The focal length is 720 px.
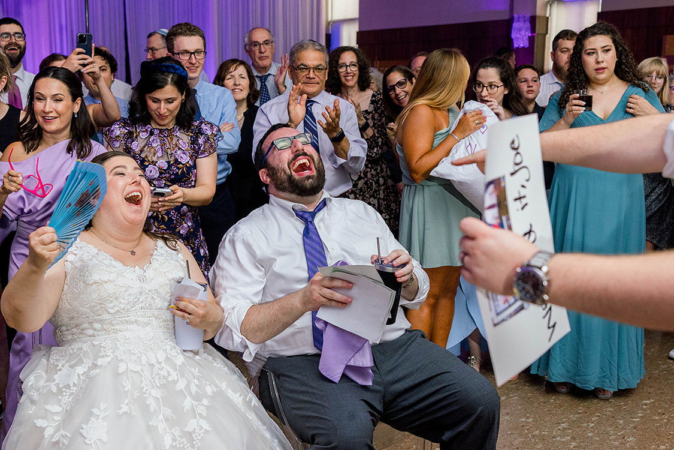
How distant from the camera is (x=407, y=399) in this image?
7.37ft

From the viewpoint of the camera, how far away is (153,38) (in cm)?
538

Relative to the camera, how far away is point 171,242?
230cm

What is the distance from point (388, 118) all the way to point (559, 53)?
1.61 meters

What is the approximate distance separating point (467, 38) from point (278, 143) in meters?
8.24

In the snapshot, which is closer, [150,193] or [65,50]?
[150,193]

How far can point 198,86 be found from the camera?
402 centimetres

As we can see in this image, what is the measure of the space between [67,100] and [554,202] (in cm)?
232

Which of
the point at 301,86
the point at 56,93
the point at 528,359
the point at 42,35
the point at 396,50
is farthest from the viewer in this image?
the point at 396,50

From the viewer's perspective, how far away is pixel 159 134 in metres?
3.13

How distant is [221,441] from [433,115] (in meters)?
2.13

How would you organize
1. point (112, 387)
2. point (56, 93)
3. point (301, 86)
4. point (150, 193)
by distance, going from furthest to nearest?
point (301, 86), point (56, 93), point (150, 193), point (112, 387)

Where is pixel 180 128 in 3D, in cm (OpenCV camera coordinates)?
(-70, -43, 317)

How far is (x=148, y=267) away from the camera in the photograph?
215 centimetres

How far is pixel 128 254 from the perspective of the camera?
7.13 ft

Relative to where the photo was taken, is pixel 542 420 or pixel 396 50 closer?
pixel 542 420

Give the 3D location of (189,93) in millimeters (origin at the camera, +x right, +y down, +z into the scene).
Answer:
(-666, -591, 3226)

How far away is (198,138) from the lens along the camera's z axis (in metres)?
3.17

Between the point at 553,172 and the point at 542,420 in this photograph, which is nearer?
the point at 542,420

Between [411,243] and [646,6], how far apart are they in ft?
19.8

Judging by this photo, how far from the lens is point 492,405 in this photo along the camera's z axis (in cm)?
217

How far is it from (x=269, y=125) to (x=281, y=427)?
7.08ft

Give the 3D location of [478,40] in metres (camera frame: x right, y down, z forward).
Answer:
(1.94, -2.53, 10.06)
